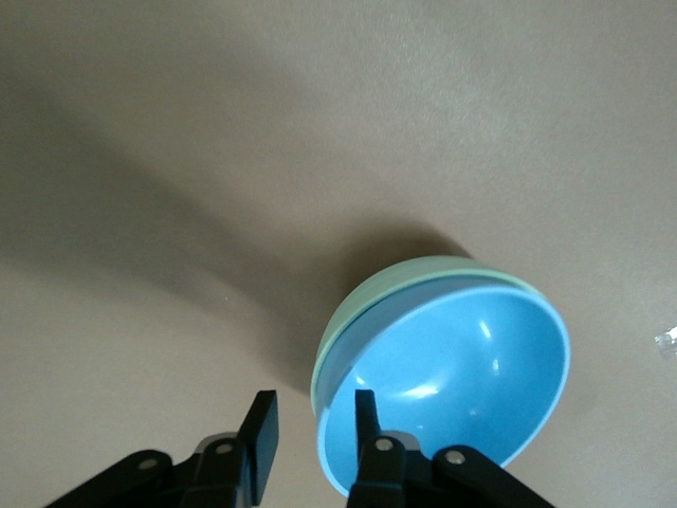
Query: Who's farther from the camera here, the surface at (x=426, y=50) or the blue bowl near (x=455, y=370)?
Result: the blue bowl near (x=455, y=370)
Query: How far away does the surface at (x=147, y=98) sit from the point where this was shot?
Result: 0.19 m
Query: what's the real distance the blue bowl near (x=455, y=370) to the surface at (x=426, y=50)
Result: 0.18 m
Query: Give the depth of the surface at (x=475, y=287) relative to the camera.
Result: 0.18 m
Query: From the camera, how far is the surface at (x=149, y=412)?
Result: 0.27 m
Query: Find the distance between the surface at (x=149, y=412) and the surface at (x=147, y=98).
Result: 0.20 m
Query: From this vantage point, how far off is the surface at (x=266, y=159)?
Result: 0.20 m
